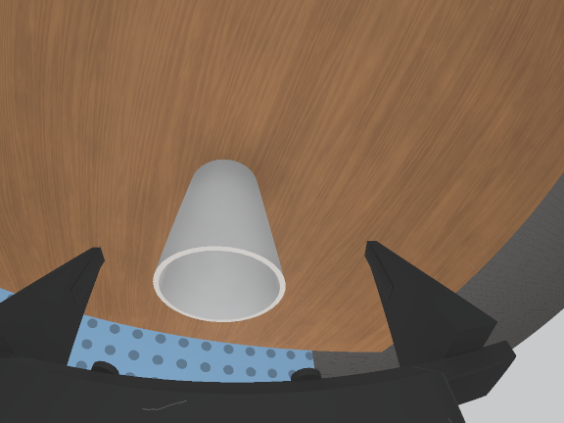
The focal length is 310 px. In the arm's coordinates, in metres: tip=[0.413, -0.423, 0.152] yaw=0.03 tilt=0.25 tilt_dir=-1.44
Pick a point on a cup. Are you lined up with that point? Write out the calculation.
Cup: pixel (220, 225)
Spot straight below the gripper: (234, 113)
Error right in the picture ≈ -0.007 m
Error up in the picture ≈ -0.026 m
Picture right, in the arm's axes = (cos(yaw), sin(yaw)) = (cos(0.03), sin(0.03)) = (1.000, 0.030)
Picture up, in the arm's axes = (-sin(yaw), cos(yaw)) = (-0.030, 1.000)
Move = error right × picture right + error up × picture up = -0.007 × (1.000, 0.030) + (-0.026) × (-0.030, 1.000) = (-0.006, -0.026) m
Goal = tip + move = (0.413, -0.423) + (-0.006, -0.026) = (0.407, -0.449) m
Distance to move = √((-0.006)² + (-0.026)²) = 0.027 m
Lined up (within 0.02 m)? 0.027 ≥ 0.02, so no
